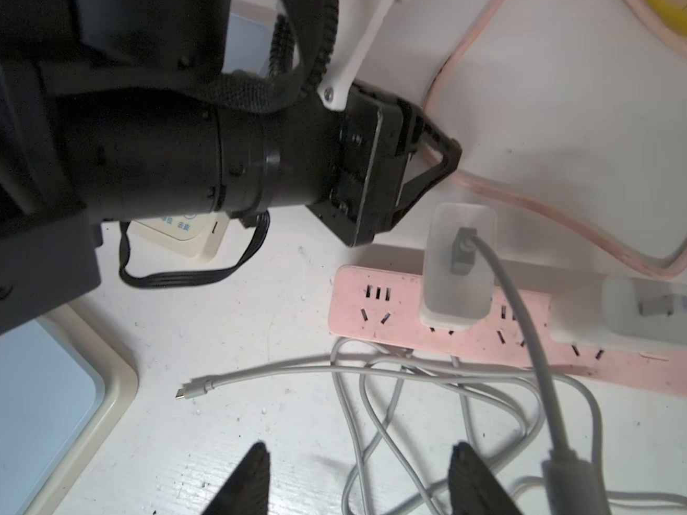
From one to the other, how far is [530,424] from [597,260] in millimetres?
113

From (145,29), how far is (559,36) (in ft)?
0.947

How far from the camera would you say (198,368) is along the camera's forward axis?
0.266 m

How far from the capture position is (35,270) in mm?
97

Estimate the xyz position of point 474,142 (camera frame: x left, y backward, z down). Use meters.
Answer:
(-0.098, -0.258, -0.080)

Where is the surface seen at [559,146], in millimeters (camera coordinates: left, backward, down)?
(-157, -248, -75)

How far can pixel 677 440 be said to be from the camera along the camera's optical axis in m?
0.211

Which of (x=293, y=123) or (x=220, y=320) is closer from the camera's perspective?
(x=293, y=123)

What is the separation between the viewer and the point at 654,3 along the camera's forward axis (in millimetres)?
230

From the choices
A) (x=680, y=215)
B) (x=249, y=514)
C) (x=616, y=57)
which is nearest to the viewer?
(x=249, y=514)

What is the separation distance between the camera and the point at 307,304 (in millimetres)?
260

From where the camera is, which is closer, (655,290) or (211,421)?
(655,290)

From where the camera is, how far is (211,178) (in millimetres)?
142

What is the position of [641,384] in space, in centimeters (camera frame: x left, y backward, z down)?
(-17.8, -20.2, 7.1)

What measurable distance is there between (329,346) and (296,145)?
0.143 meters

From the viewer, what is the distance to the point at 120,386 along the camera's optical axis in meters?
0.255

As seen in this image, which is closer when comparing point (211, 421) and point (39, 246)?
point (39, 246)

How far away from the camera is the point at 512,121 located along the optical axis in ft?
0.839

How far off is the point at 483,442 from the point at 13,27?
27.4 cm

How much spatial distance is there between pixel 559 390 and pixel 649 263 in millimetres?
100

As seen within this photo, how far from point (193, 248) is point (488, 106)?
9.43 inches

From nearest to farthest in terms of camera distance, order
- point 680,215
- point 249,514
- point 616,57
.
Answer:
point 249,514, point 680,215, point 616,57

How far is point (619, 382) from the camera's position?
0.202 m
